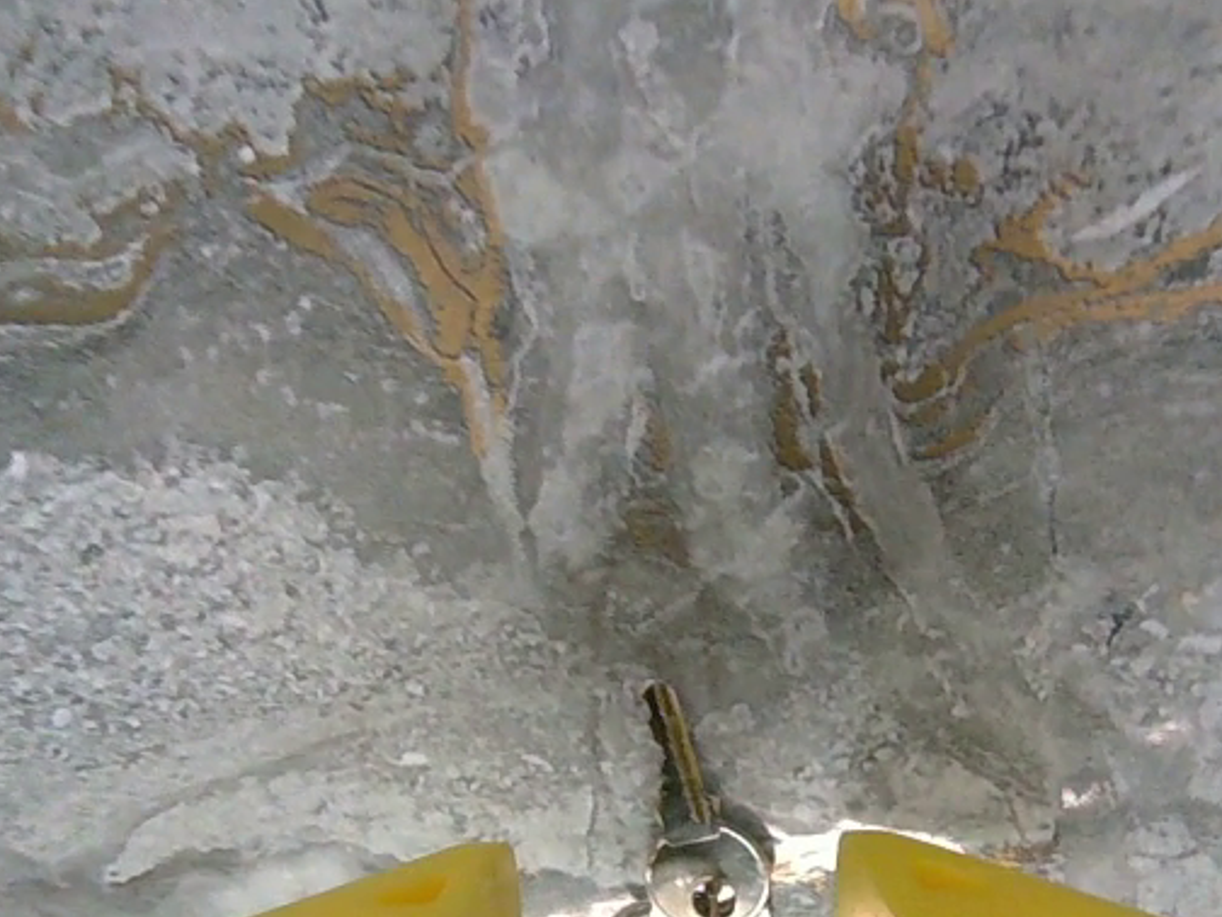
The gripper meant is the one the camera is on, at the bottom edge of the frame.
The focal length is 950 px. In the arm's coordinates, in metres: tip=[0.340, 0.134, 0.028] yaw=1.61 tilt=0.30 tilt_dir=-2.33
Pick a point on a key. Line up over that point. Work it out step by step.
Key: at (704, 874)
Where the gripper would land: (702, 817)
Error right in the image ≈ 0.001 m
Error up in the image ≈ -0.007 m
Image right, in the arm's axes = (cos(yaw), sin(yaw)) = (cos(1.61), sin(1.61)) = (-0.039, 0.999)
Image up, in the arm's axes = (-sin(yaw), cos(yaw)) = (-0.999, -0.039)
Move = error right × image right + error up × image up = 0.001 × (-0.039, 0.999) + (-0.007) × (-0.999, -0.039) = (0.007, 0.001) m
Goal = tip + move = (0.340, 0.134) + (0.007, 0.001) = (0.347, 0.135) m
Distance to move = √(0.007² + 0.001²) = 0.007 m
Already lined up (within 0.02 m)? 0.007 < 0.02, so yes
